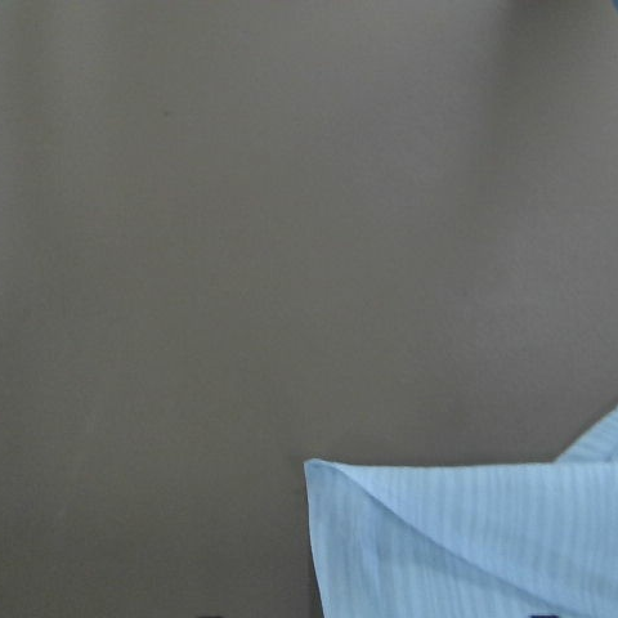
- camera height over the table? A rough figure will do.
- The camera is at 237 mm.
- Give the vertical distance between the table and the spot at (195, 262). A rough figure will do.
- Its height is 0 mm.
